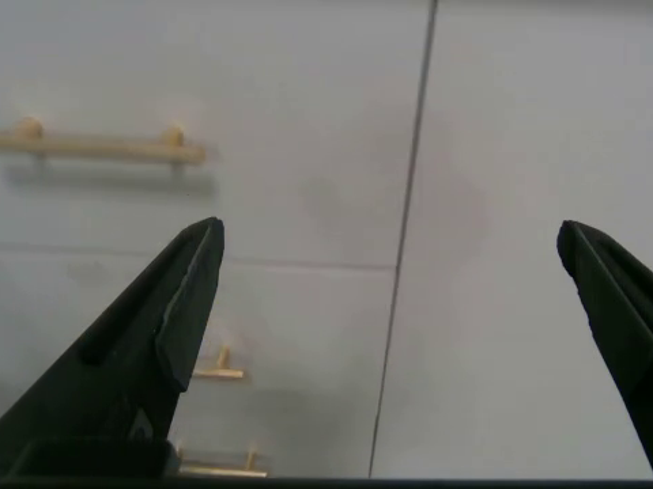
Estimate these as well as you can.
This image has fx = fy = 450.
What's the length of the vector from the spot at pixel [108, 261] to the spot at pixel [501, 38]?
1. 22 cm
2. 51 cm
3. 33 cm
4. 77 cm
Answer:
3
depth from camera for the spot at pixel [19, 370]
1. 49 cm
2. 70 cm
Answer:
1
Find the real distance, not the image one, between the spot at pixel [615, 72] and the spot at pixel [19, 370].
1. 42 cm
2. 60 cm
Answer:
2
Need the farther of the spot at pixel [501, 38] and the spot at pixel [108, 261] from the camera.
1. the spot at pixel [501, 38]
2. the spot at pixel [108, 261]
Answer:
2
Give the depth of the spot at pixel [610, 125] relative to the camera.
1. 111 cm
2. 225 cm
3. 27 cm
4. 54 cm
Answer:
3
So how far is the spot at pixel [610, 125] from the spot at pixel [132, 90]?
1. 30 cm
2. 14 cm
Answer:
1
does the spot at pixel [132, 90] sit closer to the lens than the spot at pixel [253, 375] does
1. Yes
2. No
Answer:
1
